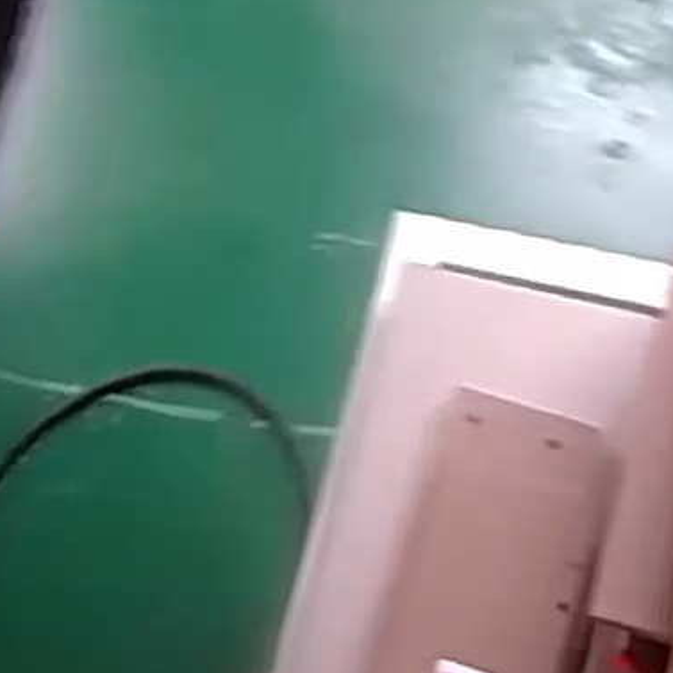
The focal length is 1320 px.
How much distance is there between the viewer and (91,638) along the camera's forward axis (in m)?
1.634

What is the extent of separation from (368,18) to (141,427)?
1020mm

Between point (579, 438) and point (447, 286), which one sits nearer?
point (579, 438)

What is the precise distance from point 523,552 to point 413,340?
0.214m

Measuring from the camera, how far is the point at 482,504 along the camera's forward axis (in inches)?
37.64

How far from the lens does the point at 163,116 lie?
248.3cm

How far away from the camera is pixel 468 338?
3.475ft

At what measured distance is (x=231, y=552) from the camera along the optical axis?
1.650 m

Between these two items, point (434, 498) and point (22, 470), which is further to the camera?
point (22, 470)

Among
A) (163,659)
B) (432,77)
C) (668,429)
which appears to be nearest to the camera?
(668,429)

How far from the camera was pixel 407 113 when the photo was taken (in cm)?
244.7

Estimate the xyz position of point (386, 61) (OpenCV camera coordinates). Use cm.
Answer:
(8.8, -48.7, 240.8)

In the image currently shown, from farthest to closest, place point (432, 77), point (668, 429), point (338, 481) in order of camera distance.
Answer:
1. point (432, 77)
2. point (338, 481)
3. point (668, 429)

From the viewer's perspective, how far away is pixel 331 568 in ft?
3.292

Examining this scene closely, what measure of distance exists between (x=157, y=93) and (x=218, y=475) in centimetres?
102.4

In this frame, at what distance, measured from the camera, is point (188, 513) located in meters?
1.663

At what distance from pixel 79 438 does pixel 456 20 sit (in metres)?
1.104

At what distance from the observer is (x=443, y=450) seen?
980 mm

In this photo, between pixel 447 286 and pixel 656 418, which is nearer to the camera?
pixel 656 418

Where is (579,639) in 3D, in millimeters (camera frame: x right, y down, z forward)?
(172, 214, 923)

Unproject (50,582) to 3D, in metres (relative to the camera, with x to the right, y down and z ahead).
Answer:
(-0.362, 0.312, 1.645)

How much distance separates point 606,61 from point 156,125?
2.904ft

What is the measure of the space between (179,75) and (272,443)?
3.323ft
